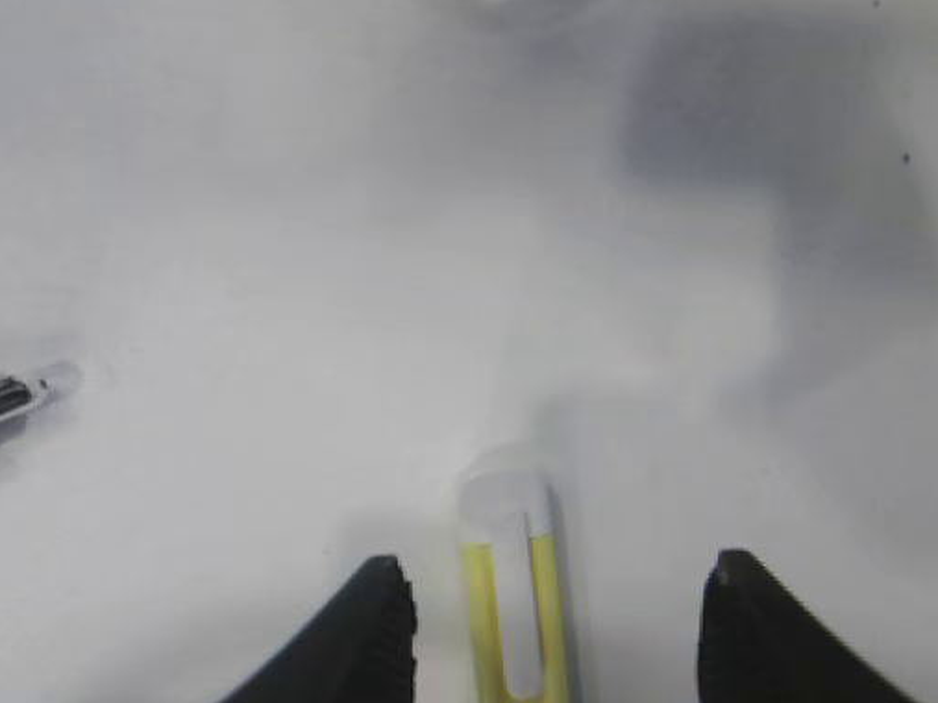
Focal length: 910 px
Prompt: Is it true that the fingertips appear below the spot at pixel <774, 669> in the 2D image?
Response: No.

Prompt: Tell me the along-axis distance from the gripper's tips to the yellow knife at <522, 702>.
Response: Around 1.5 cm forward.

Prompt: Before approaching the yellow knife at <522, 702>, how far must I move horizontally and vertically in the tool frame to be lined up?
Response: Move 0.5 cm to the left and 3.5 cm down.

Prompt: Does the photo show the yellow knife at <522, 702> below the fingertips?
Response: Yes.

